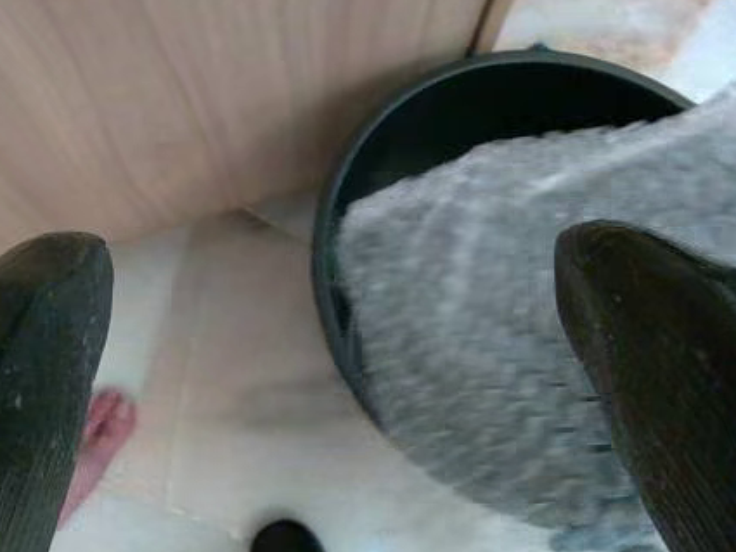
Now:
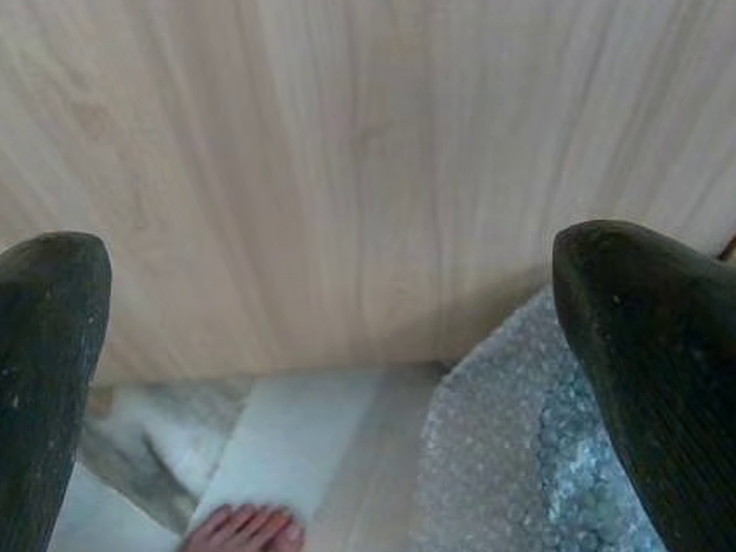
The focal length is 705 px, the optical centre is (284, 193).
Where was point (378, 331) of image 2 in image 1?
[162, 193]
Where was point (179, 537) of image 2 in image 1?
hidden
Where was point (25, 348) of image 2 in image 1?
on the gripper
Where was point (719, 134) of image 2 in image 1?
out of view
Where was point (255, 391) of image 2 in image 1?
hidden
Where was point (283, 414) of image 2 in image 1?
hidden
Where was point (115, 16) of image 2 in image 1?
out of view
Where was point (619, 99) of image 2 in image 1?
out of view
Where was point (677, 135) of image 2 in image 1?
out of view
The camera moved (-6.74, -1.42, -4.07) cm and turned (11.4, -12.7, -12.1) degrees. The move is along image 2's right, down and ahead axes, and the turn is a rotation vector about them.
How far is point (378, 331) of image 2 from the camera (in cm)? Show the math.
In image 1: (162, 193)
Lens distortion: small
Corrected for the turn = (162, 193) rotated by (-11.4, 12.7, 12.1) degrees = (306, 324)
Parallax in x = 306 - 378 = -72 px
Pixels from centre = 306 - 284 = 22 px
Depth = (focal length * move right - pixels from centre * move ahead) / parallax = (705 * (-6.74) - 22 * (-4.07)) / (-72) = (-4751.7 - (-89.54)) / (-72) = -4662.16 / (-72) = 64.8 cm
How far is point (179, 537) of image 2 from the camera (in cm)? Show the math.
In image 1: hidden, so can't triangulate
Depth ≈ 64.4 cm
